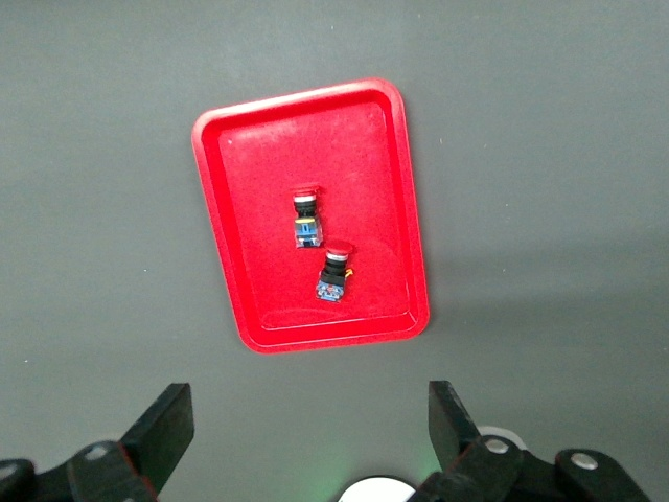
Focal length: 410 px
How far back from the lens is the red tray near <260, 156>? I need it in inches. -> 20.9 in
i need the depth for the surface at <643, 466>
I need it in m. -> 0.589 m
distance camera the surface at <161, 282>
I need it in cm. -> 59.4 cm
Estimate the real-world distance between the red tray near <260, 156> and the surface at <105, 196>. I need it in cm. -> 23.5 cm
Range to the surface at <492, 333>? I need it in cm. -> 56.1 cm
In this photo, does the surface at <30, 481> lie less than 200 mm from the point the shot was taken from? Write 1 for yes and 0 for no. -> 1
